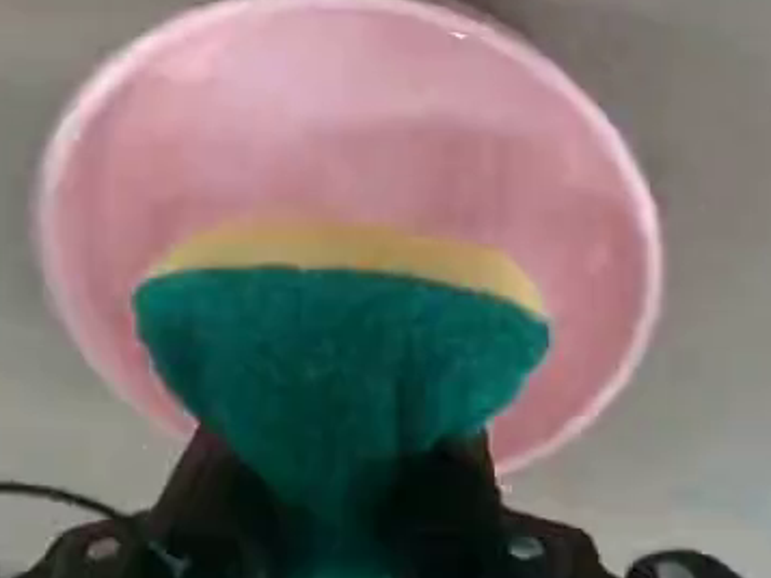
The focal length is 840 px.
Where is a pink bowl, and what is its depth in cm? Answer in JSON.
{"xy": [316, 100], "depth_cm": 20.8}
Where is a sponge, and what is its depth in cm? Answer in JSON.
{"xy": [335, 348], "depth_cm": 12.3}
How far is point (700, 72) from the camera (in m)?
0.208
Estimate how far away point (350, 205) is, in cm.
22.3
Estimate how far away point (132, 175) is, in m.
0.203
